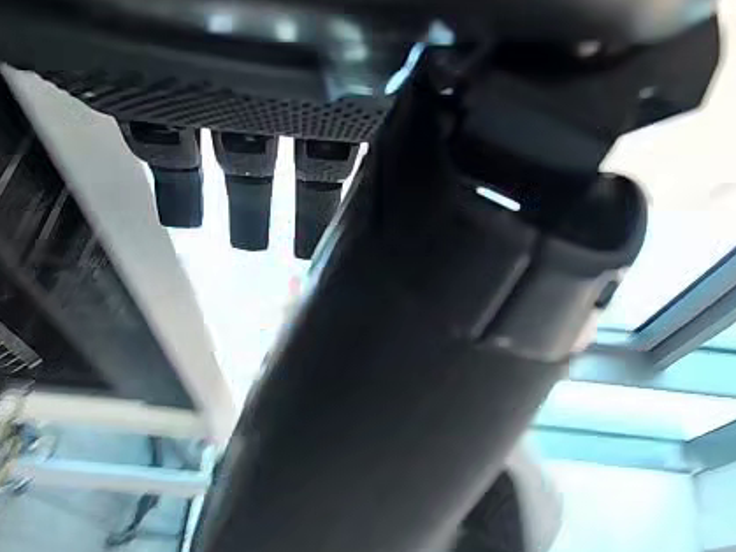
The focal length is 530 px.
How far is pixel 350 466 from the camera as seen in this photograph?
64 mm

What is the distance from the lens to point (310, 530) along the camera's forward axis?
0.069 meters

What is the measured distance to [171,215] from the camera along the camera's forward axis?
177 millimetres

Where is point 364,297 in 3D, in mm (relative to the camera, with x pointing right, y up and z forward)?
(0, -2, 58)

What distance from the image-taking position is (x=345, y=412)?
61mm

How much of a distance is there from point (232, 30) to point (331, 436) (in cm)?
4.5

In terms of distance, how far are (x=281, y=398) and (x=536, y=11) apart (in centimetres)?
4.9

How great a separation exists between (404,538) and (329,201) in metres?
0.111

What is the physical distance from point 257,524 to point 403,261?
0.041 m

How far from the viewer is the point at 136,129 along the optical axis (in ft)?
0.405

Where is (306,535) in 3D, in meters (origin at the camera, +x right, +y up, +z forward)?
(-0.008, -0.033, 0.069)

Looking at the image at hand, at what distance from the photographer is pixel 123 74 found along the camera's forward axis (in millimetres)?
55

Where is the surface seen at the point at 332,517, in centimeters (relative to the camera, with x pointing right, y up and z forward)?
(-0.4, -3.0, 6.7)

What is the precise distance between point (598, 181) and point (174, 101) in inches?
2.49

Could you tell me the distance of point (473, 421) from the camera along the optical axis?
2.41 inches

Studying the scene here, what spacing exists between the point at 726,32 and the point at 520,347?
387mm

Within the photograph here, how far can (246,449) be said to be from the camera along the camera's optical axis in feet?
0.226

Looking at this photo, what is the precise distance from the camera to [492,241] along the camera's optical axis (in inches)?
2.04
